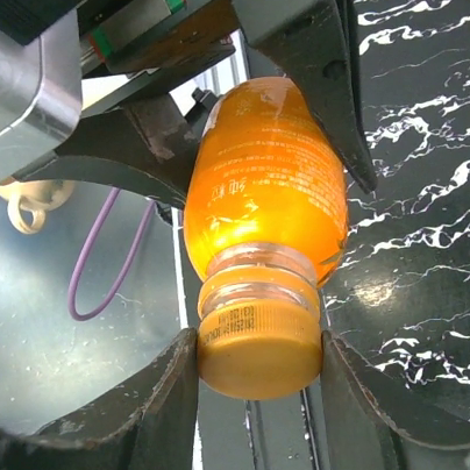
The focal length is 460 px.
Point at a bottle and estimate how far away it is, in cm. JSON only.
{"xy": [264, 219], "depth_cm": 15.0}
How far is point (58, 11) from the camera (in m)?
0.072
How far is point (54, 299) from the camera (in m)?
0.608
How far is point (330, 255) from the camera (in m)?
0.163
